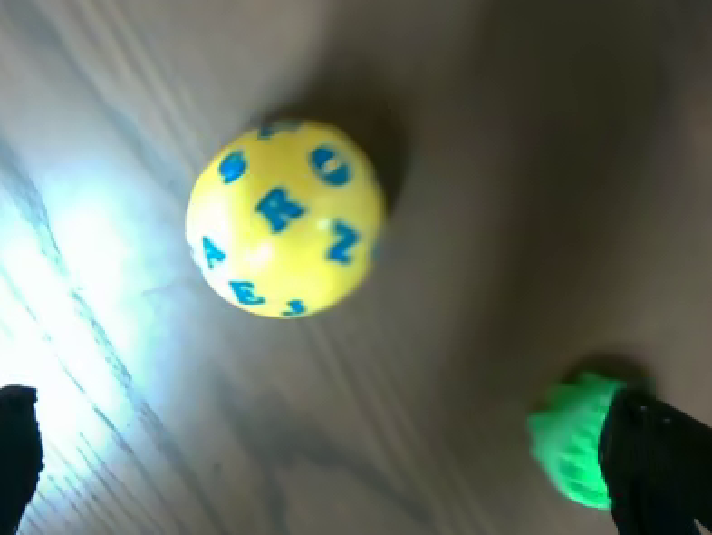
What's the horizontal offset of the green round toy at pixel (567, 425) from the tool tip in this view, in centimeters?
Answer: right: 10.5 cm
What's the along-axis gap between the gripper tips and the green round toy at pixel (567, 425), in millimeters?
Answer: 105 mm
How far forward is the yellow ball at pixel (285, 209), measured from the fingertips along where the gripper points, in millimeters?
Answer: 83 mm
